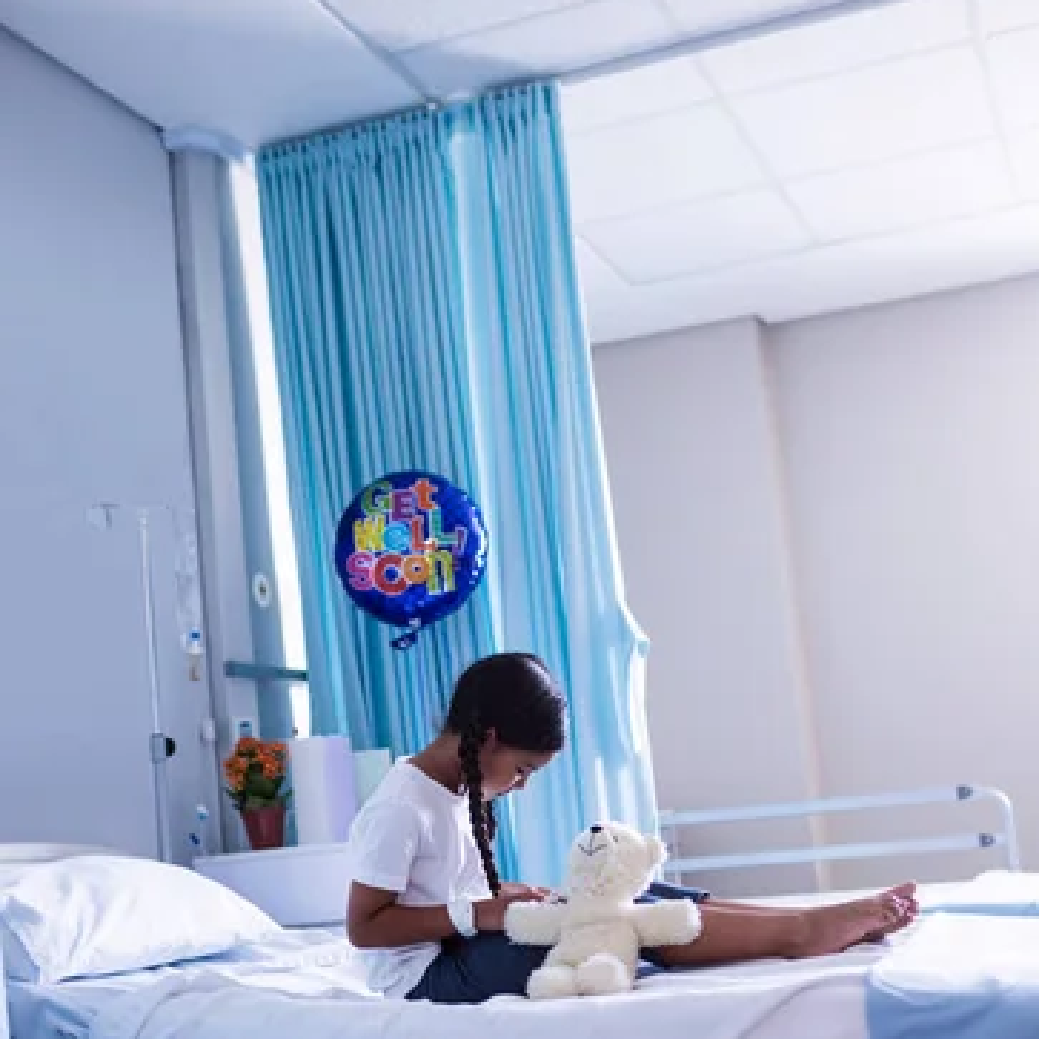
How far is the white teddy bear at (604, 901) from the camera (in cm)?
234.8
